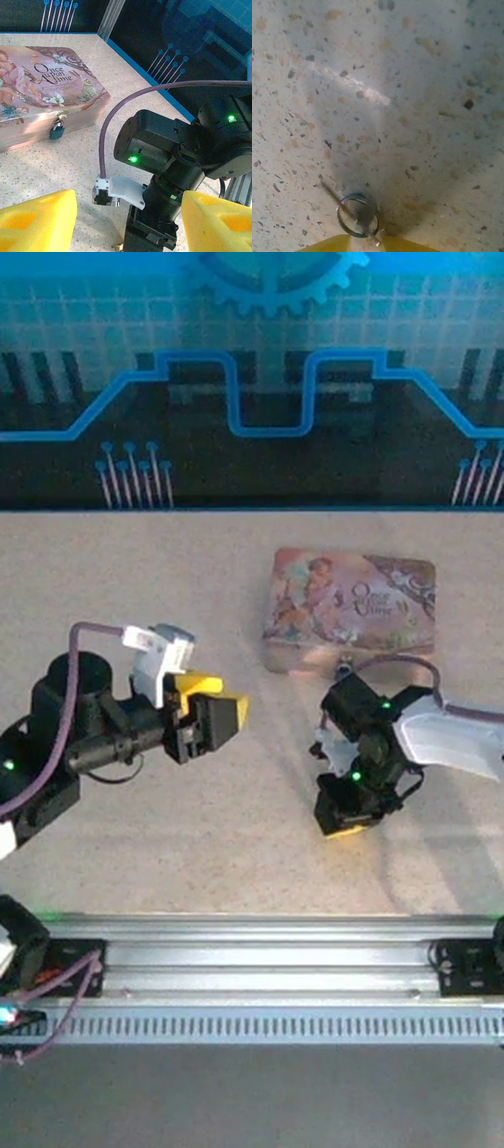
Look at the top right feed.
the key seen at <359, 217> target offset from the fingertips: 0.2 centimeters to the left / 1.2 centimeters up / 0.2 centimeters forward
